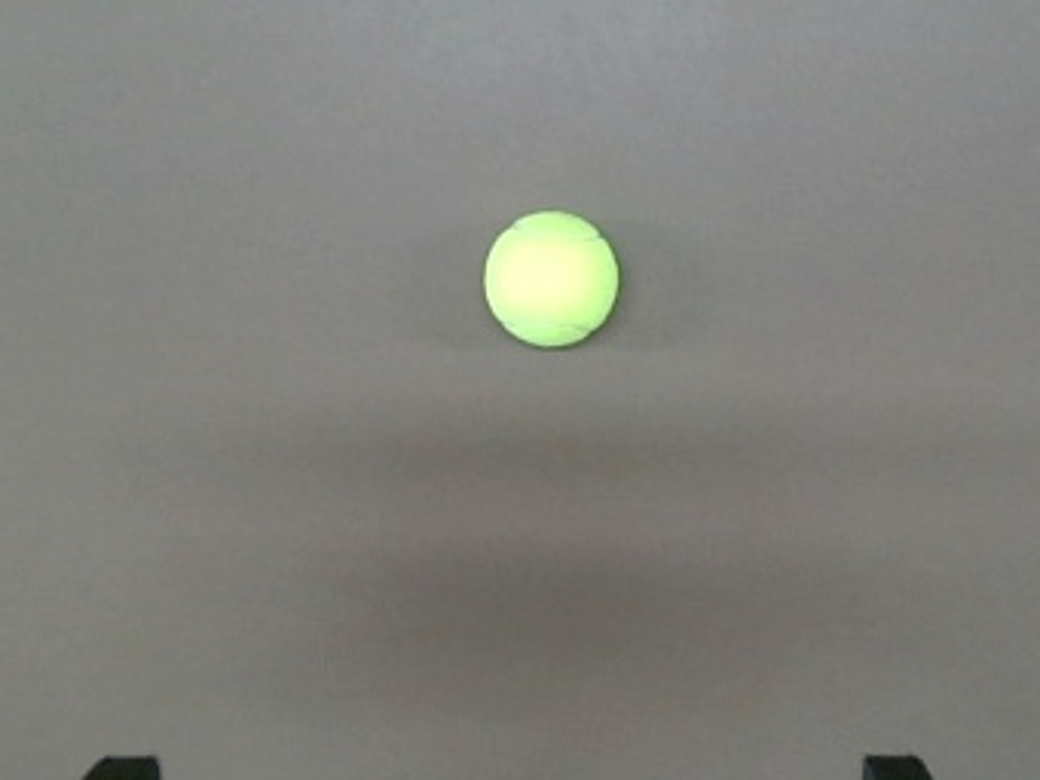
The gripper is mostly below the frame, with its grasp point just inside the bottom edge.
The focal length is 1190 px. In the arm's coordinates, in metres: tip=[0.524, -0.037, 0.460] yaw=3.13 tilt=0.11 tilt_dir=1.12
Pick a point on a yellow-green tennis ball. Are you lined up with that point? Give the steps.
Yellow-green tennis ball: at (552, 267)
Where the gripper would land: (608, 296)
Error right in the image ≈ -0.026 m
Error up in the image ≈ 0.016 m
Image right, in the arm's axes = (cos(yaw), sin(yaw)) = (cos(3.13), sin(3.13)) = (-1.000, 0.012)
Image up, in the arm's axes = (-sin(yaw), cos(yaw)) = (-0.012, -1.000)
Move = error right × image right + error up × image up = -0.026 × (-1.000, 0.012) + 0.016 × (-0.012, -1.000) = (0.026, -0.016) m
Goal = tip + move = (0.524, -0.037) + (0.026, -0.016) = (0.550, -0.053) m
Distance to move = √(0.026² + (-0.016)²) = 0.031 m
Lined up (within 0.02 m)? 0.031 ≥ 0.02, so no
